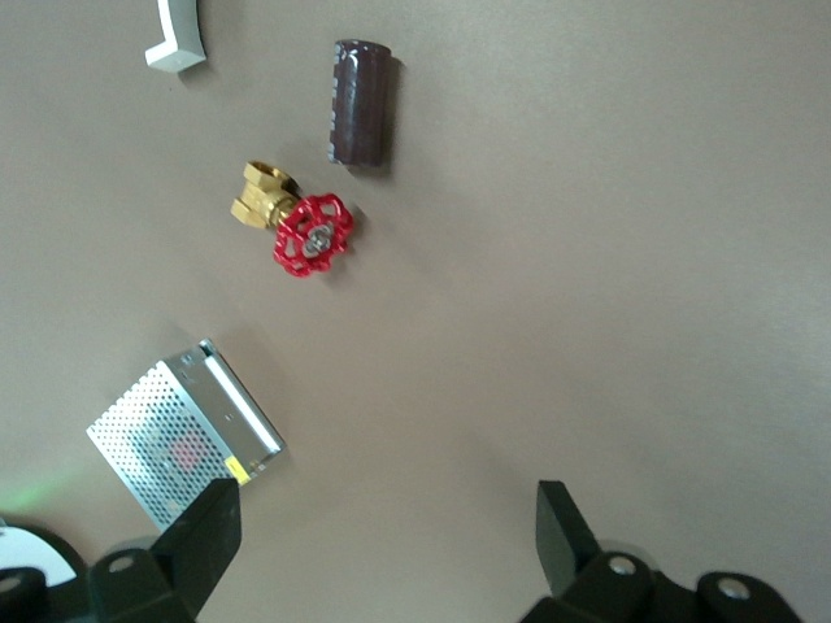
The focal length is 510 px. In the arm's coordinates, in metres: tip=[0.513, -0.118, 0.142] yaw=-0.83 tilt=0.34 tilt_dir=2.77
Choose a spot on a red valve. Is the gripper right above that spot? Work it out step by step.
Red valve: pixel (313, 232)
Spot straight below the gripper: (477, 363)
Offset right in the picture ≈ -0.083 m
Offset up in the picture ≈ 0.080 m
Picture right, in the arm's axes = (cos(yaw), sin(yaw)) = (cos(-0.83), sin(-0.83)) = (0.675, -0.738)
Picture up, in the arm's axes = (-sin(yaw), cos(yaw)) = (0.738, 0.675)
Move = offset right × picture right + offset up × picture up = -0.083 × (0.675, -0.738) + 0.080 × (0.738, 0.675) = (0.003, 0.115) m
Target = tip + move = (0.513, -0.118) + (0.003, 0.115) = (0.516, -0.003) m
Distance to move = √(0.003² + 0.115²) = 0.115 m
Lined up (within 0.02 m)? 0.115 ≥ 0.02, so no
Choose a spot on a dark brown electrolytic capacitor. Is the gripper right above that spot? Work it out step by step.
Dark brown electrolytic capacitor: pixel (361, 61)
Spot straight below the gripper: (477, 363)
Offset right in the picture ≈ -0.054 m
Offset up in the picture ≈ 0.166 m
Picture right, in the arm's axes = (cos(yaw), sin(yaw)) = (cos(-0.83), sin(-0.83)) = (0.675, -0.738)
Picture up, in the arm's axes = (-sin(yaw), cos(yaw)) = (0.738, 0.675)
Move = offset right × picture right + offset up × picture up = -0.054 × (0.675, -0.738) + 0.166 × (0.738, 0.675) = (0.086, 0.152) m
Target = tip + move = (0.513, -0.118) + (0.086, 0.152) = (0.599, 0.034) m
Distance to move = √(0.086² + 0.152²) = 0.175 m
Lined up (within 0.02 m)? 0.175 ≥ 0.02, so no
